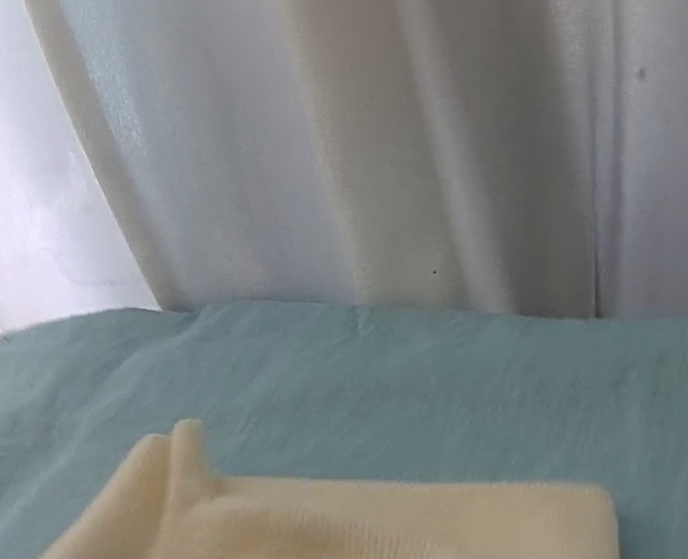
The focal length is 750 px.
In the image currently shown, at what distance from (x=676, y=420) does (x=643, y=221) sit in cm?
13.6

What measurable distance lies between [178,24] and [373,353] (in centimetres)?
20.4

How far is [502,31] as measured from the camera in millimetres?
325

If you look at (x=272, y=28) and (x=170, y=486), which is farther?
(x=272, y=28)

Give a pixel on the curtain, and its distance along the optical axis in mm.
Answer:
[520,60], 332 mm

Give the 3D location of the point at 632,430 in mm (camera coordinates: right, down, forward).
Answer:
(108, 56, 261)

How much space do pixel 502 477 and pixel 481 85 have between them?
0.177 m

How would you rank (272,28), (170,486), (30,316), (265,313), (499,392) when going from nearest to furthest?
(170,486), (499,392), (272,28), (265,313), (30,316)

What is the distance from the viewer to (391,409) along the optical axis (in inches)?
12.81

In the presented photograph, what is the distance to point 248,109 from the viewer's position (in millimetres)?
388

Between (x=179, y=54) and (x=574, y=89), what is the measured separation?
0.674 feet

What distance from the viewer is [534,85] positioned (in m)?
0.339

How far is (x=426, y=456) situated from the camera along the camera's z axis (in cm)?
29.0

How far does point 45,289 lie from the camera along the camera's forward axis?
21.97 inches

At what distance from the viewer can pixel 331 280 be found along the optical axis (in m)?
0.422

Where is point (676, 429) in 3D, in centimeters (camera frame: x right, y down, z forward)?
(12.3, 5.4, 25.3)

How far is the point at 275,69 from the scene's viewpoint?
1.206 ft

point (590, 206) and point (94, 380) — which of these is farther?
point (94, 380)
